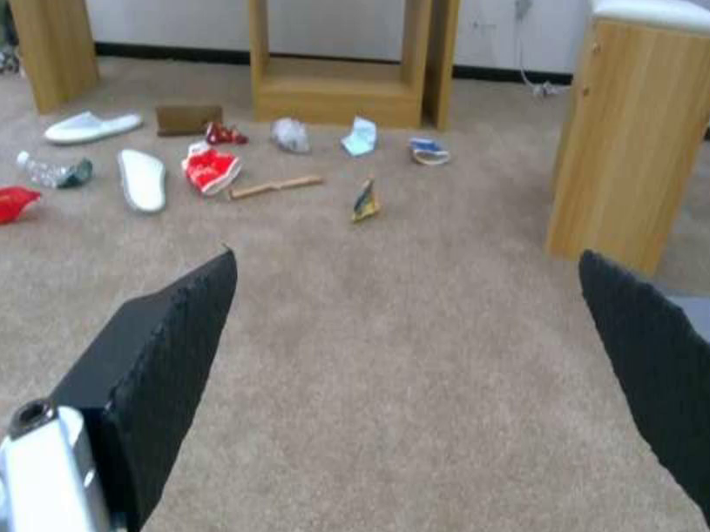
the surface at 330,437 observed depth (centimetres) = 60.9
depth of the surface at 185,140 (centimetres) = 133.1
the surface at 190,73 z distance from camera (centimetres) = 185.7
depth of the surface at 273,282 (centimetres) = 85.1
Euclidean distance the surface at 330,437 to the surface at 530,370 (centimetres) = 36.4
